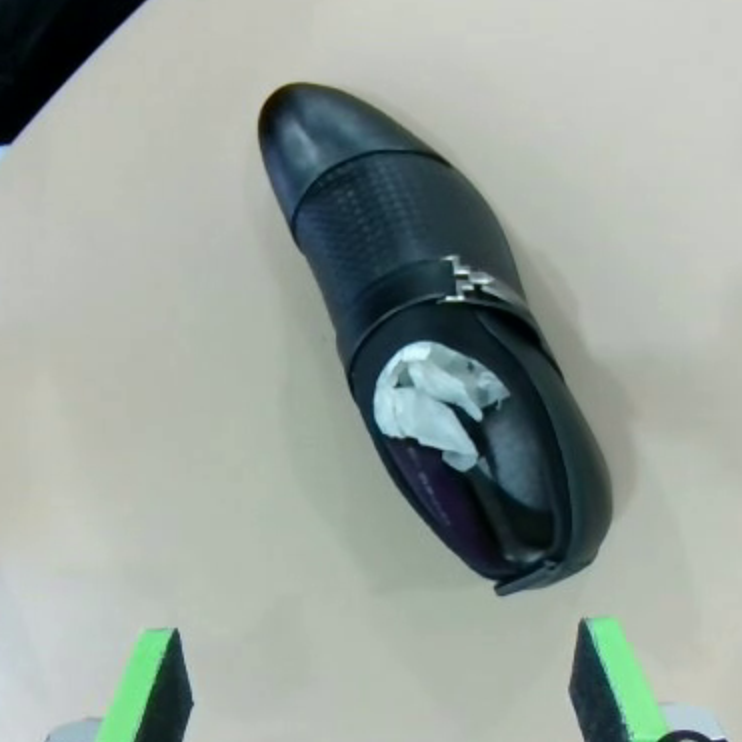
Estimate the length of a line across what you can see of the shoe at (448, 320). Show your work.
Real size ≈ 8.0 cm
Edge pixels: (344, 367), (522, 288)
Size in pixels = √((522 - 344)² + (367 - 288)²) = 195 px
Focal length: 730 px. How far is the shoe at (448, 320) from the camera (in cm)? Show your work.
Depth = focal length × real size / size in pixels = 730 × 8.0 / 195 = 29.9 cm
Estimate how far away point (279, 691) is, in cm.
44.7
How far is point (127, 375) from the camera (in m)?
0.45
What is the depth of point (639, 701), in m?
0.10
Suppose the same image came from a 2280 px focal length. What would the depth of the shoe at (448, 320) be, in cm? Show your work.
Depth = focal length × real size / size in pixels = 2280 × 8.0 / 195 = 93.5 cm
